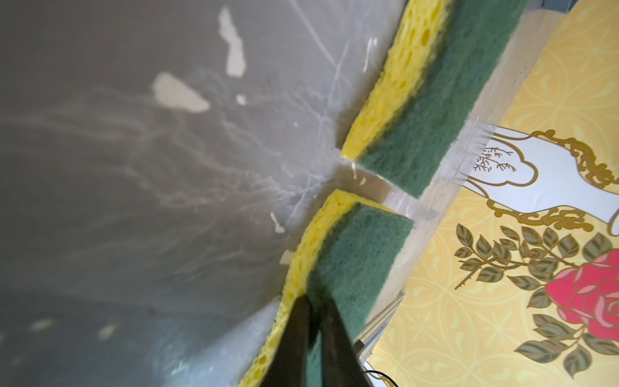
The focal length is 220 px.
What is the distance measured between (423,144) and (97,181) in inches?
3.82

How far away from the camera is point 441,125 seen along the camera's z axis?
0.291 feet

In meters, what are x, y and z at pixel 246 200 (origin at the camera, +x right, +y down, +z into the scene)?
(-0.018, 0.002, 0.063)

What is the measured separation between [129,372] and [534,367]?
548 millimetres

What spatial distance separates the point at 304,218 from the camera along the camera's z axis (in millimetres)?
87

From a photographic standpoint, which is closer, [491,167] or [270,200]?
[270,200]

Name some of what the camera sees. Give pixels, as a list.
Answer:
- sponge (362, 254)

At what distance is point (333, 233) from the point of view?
0.086 meters

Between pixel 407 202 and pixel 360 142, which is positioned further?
pixel 407 202

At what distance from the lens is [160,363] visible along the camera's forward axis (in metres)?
0.068

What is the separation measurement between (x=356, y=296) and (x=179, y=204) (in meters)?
0.094

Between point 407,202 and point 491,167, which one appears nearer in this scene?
point 407,202

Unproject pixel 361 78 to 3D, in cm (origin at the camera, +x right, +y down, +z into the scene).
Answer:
(1.8, -3.7, 7.3)

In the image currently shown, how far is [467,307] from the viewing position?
0.411 meters

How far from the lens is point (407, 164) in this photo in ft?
0.281

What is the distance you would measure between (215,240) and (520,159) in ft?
1.765

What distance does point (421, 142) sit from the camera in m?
0.084

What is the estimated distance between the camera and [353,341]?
70mm
